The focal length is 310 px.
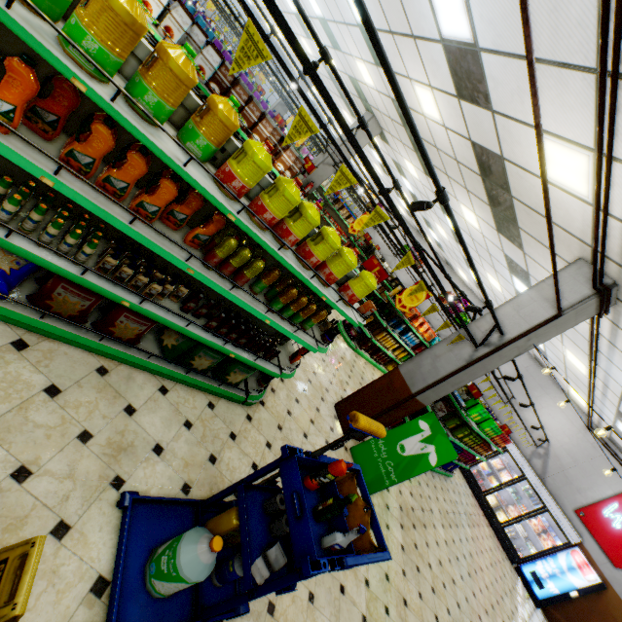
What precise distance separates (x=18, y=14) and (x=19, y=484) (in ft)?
8.48

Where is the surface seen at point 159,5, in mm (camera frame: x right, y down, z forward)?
(-1903, -3827, 3895)

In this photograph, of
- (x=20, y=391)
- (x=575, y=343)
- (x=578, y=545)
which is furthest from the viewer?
(x=578, y=545)

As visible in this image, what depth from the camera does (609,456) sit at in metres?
10.9

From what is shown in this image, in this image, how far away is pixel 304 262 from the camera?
278 cm

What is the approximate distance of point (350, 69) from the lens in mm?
9814

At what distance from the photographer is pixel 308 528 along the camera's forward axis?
2017 mm

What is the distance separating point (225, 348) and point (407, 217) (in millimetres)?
19921

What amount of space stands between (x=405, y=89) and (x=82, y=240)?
7381 millimetres

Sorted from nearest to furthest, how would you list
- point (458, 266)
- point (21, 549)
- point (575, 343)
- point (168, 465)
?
point (21, 549)
point (168, 465)
point (575, 343)
point (458, 266)

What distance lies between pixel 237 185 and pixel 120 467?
95.1 inches

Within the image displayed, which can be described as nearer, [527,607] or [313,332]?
[313,332]

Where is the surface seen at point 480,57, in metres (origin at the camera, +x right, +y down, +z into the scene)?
(2.21, -3.30, 4.07)

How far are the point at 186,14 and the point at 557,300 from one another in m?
6.43

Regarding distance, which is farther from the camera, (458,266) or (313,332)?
(458,266)

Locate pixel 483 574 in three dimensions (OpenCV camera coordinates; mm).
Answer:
(4268, 6541, 7733)

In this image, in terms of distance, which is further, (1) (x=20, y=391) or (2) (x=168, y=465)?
(2) (x=168, y=465)

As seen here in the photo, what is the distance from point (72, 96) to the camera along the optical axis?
6.13 feet

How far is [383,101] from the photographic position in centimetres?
900

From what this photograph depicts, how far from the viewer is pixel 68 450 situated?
2293 millimetres

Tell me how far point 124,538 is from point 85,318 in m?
1.78

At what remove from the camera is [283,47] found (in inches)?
246

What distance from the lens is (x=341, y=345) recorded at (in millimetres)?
9417
